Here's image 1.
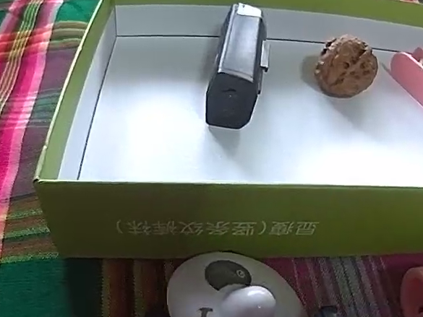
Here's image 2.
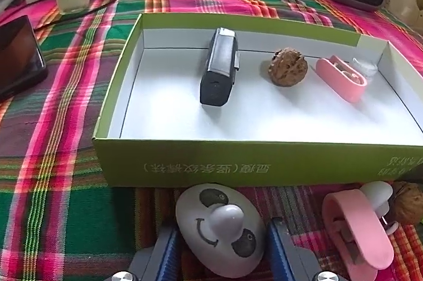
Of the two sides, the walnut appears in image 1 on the right.
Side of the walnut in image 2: right.
